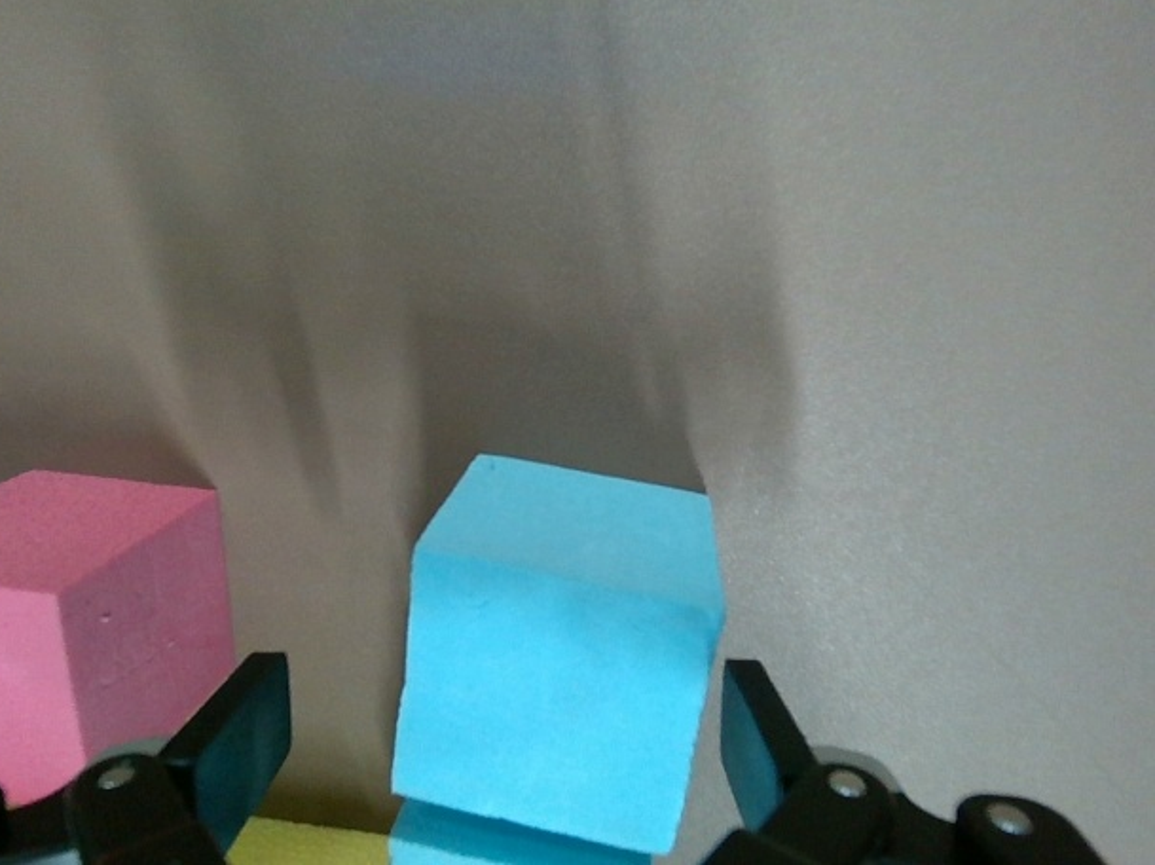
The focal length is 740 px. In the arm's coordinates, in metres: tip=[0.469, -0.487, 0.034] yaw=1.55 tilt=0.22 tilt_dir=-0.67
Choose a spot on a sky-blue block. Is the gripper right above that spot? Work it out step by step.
Sky-blue block: pixel (560, 664)
Spot straight below the gripper: (508, 695)
Error right in the picture ≈ 0.015 m
Error up in the picture ≈ 0.021 m
Picture right, in the arm's axes = (cos(yaw), sin(yaw)) = (cos(1.55), sin(1.55)) = (0.021, 1.000)
Picture up, in the arm's axes = (-sin(yaw), cos(yaw)) = (-1.000, 0.021)
Move = error right × picture right + error up × picture up = 0.015 × (0.021, 1.000) + 0.021 × (-1.000, 0.021) = (-0.021, 0.015) m
New position = tip + move = (0.469, -0.487) + (-0.021, 0.015) = (0.448, -0.472) m
Distance to move = √((-0.021)² + 0.015²) = 0.026 m
Lined up (within 0.02 m)? 0.026 ≥ 0.02, so no
